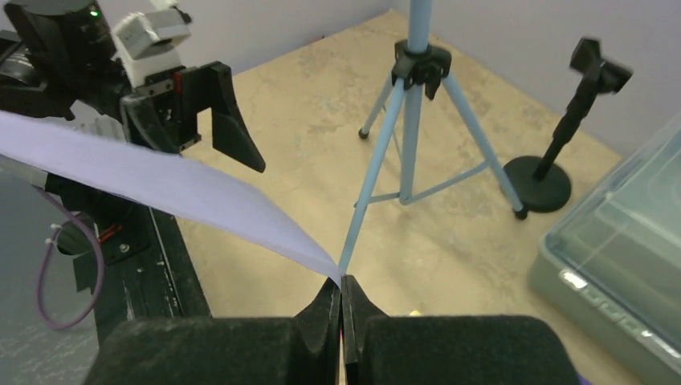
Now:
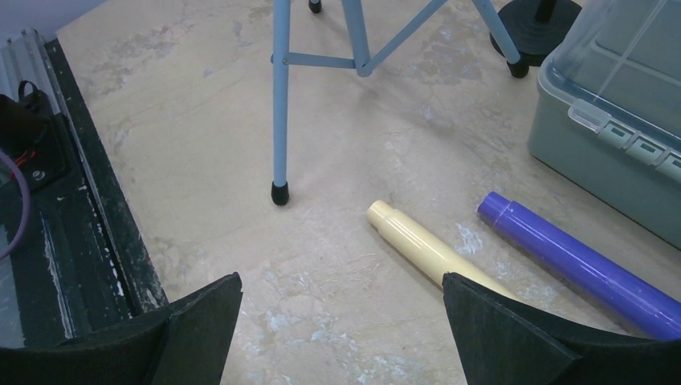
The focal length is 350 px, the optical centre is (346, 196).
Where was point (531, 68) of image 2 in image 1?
[529, 214]
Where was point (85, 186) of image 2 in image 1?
[162, 262]
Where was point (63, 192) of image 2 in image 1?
[142, 265]
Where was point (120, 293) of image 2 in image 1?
hidden
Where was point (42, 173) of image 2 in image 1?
[127, 246]
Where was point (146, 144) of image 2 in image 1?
[217, 231]
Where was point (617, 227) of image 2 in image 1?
[591, 352]
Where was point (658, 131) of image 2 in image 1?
[616, 300]
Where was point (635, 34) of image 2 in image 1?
[601, 242]
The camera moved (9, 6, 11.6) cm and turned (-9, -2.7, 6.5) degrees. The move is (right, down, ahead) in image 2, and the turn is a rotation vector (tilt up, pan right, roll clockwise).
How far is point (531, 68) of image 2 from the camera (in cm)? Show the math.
Match in image 1: (529, 214)
Lens distortion: small
With the camera's turn undone = (529, 214) rotated by (9, 2.7, -6.5) degrees = (550, 136)
Shift in y = 136 - 68 = 68 px
Pixels from centre = 136 - 196 = -60 px
Depth = (focal length · move down - pixels from centre · move ahead) / shift = (350 · 6 - (-60) · 11.6) / 68 = (2100 - (-696)) / 68 = 2796 / 68 = 41.1 cm
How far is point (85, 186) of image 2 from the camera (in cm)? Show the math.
Match in image 1: (162, 262)
Lens distortion: small
With the camera's turn undone = (162, 262) rotated by (9, 2.7, -6.5) degrees = (191, 224)
Shift in x = 191 - 85 = 106 px
Pixels from centre = 191 - 346 = -155 px
Depth = (focal length · move right - pixels from centre · move ahead) / shift = (350 · 9 - (-155) · 11.6) / 106 = (3150 - (-1798)) / 106 = 4948 / 106 = 46.7 cm
